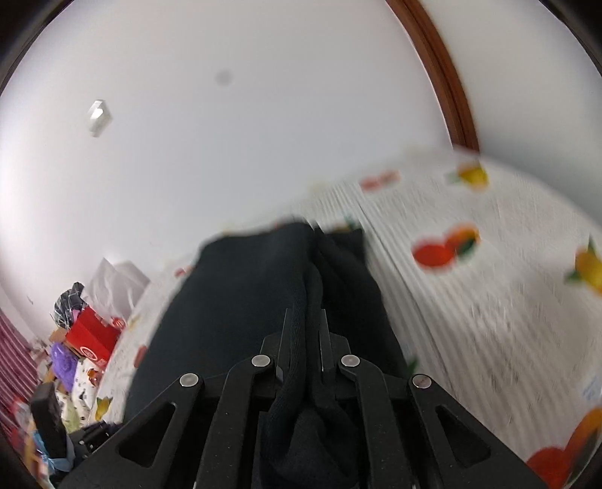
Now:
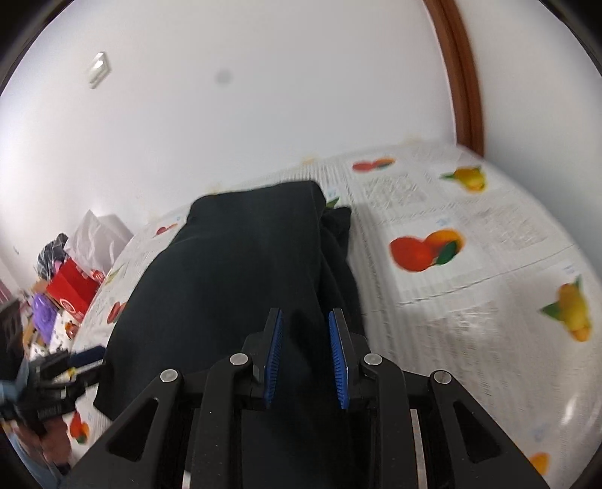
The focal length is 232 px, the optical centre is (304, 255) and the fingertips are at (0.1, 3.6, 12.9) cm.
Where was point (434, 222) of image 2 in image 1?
[448, 222]
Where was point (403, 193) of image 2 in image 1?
[413, 201]
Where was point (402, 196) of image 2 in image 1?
[413, 204]
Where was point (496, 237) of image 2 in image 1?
[508, 224]
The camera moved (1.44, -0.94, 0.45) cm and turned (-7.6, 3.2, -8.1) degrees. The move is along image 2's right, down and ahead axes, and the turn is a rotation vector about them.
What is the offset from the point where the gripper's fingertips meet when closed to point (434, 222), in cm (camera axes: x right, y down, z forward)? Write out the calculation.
Same point in image 1: (448, 222)
Lens distortion: too large to triangulate
Depth by eye ≈ 23.7 cm
Right of the camera ≈ 15.0 cm
Down from the camera ≈ -3.8 cm
From the fingertips = (right, down, depth) - fingertips = (15.0, -3.8, 23.7) - (0.1, 3.6, 12.9) = (14.9, -7.4, 10.8) cm
Between the fingers? no
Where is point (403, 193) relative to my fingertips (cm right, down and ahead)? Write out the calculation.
Same point in image 1: (413, 201)
Lens distortion: too large to triangulate
Depth by eye ≈ 29.7 cm
Right of the camera ≈ 13.9 cm
Down from the camera ≈ -8.8 cm
From the fingertips = (right, down, depth) - fingertips = (13.9, -8.8, 29.7) - (0.1, 3.6, 12.9) = (13.8, -12.4, 16.8) cm
Between the fingers? no
